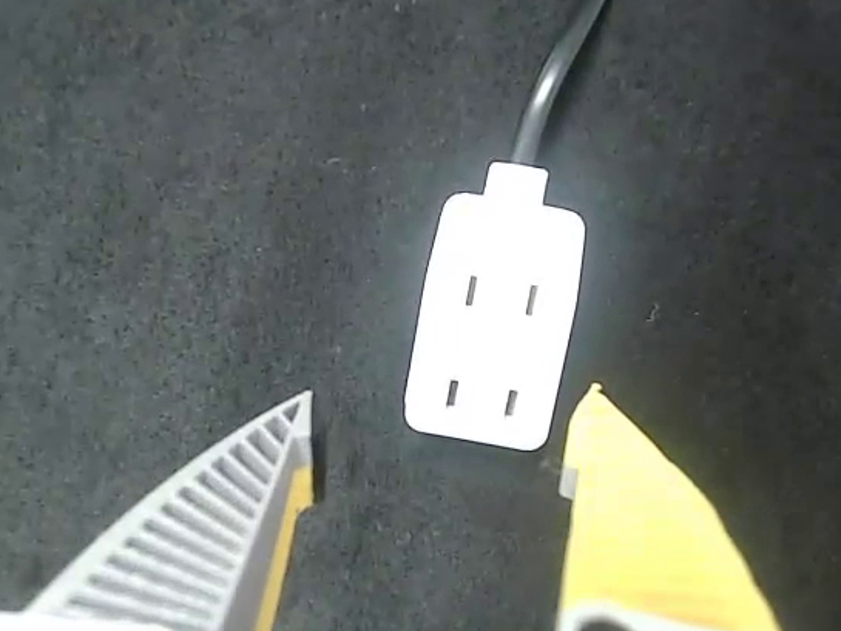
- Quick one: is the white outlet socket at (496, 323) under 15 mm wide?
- no
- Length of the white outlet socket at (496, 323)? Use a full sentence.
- Physically, the white outlet socket at (496, 323) is about 56 mm in length.
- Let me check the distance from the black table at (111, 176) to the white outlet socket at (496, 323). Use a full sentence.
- Measured point to point, the black table at (111, 176) and the white outlet socket at (496, 323) are 88 mm apart.
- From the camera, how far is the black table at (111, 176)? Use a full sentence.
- Measured from the camera, the black table at (111, 176) is 154 mm away.
